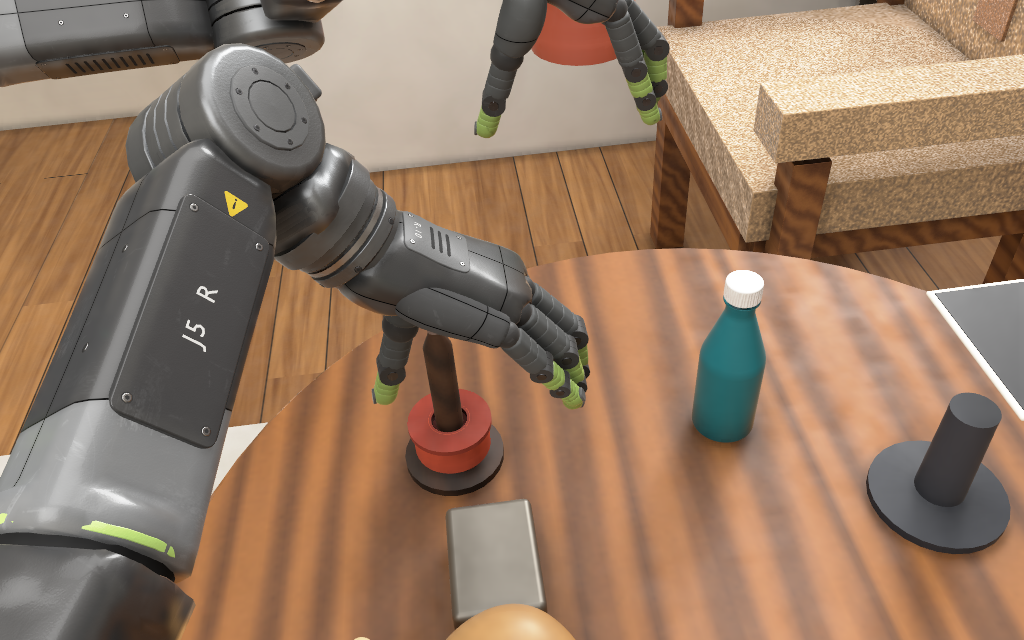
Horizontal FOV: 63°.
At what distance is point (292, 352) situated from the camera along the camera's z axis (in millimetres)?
1937

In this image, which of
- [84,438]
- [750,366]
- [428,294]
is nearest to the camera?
[84,438]

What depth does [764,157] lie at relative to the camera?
1420 mm

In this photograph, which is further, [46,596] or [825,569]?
[825,569]

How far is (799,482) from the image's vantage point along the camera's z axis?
730mm

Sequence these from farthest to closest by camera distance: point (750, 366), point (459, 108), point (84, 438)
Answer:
point (459, 108) → point (750, 366) → point (84, 438)

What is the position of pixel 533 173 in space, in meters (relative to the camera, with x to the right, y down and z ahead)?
(0.062, -0.425, 2.440)

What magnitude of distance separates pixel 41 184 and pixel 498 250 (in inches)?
99.89

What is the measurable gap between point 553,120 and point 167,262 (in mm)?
2216

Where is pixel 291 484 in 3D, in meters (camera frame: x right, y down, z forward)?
(-0.199, 0.149, 0.760)

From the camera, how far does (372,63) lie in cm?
227.3

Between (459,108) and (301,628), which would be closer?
(301,628)

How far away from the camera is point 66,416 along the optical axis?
0.28 m

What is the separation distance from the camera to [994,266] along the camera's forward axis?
63.52 inches

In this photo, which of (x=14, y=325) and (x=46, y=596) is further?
(x=14, y=325)

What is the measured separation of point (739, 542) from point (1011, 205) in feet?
3.46

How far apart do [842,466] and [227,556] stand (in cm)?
53.5

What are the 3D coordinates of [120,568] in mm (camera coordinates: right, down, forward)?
(-121, 77, 260)

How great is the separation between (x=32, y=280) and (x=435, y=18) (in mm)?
1258

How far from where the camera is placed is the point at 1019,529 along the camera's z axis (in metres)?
0.68

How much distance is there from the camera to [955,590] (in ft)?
2.12

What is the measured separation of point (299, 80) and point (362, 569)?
431 mm

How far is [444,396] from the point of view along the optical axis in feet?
2.30
